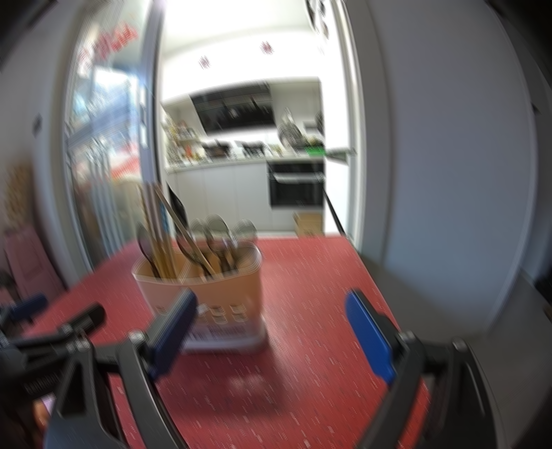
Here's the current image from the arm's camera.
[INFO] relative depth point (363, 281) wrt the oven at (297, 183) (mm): -1543
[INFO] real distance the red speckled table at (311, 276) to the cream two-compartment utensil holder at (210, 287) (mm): 263
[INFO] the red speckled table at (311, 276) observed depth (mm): 429
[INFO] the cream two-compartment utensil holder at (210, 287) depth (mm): 213
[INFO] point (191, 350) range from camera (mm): 249
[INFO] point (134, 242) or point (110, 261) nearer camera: point (110, 261)
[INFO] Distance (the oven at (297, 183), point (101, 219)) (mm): 1627
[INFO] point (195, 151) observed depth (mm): 2328
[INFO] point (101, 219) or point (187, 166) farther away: point (187, 166)
